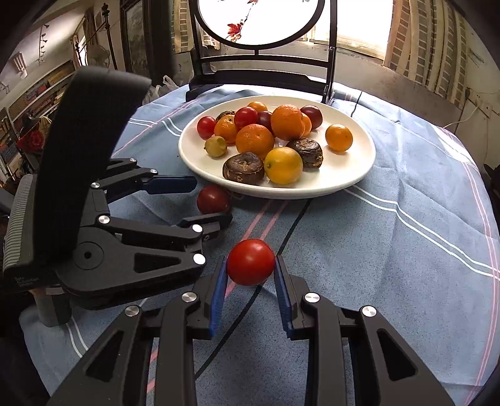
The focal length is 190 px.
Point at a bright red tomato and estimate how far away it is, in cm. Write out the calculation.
Position in the image: (251, 261)
Opposite edges: (226, 262), (275, 262)
Apparent span = 275 − 226 = 49 px
True span ≈ 2.9 cm
Depth = focal length × true span / apparent span = 190 × 2.9 / 49 = 11.2 cm
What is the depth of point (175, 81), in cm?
123.0
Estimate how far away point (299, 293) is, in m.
0.083
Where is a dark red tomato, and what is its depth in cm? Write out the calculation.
Position in the image: (213, 199)
Opposite edges: (196, 200), (230, 198)
Apparent span = √((230 − 196)² + (200 − 198)²) = 34 px
True span ≈ 3.2 cm
Depth = focal length × true span / apparent span = 190 × 3.2 / 34 = 17.9 cm
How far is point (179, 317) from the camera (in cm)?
6.2
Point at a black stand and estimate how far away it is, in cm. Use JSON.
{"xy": [259, 77], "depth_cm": 36.8}
